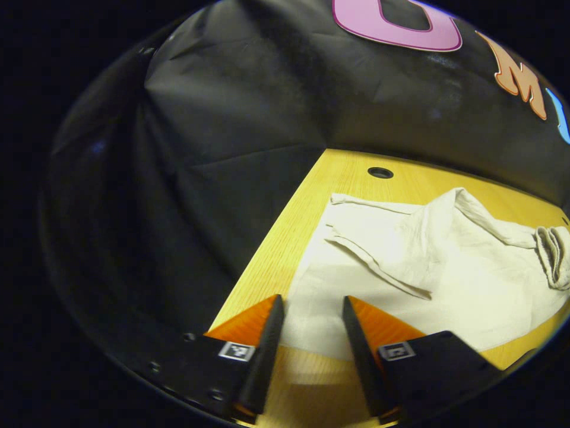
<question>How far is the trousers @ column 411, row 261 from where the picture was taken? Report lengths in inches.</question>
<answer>6.1 in</answer>
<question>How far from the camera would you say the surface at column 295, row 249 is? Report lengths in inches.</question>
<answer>8.0 in</answer>
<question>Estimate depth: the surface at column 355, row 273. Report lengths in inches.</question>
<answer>6.4 in</answer>
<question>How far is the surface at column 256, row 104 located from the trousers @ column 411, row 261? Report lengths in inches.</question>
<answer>17.0 in</answer>
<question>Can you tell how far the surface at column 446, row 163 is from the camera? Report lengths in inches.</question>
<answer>13.4 in</answer>
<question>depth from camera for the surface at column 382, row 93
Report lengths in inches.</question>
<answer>11.0 in</answer>
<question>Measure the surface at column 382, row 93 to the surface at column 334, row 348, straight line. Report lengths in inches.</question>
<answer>18.3 in</answer>
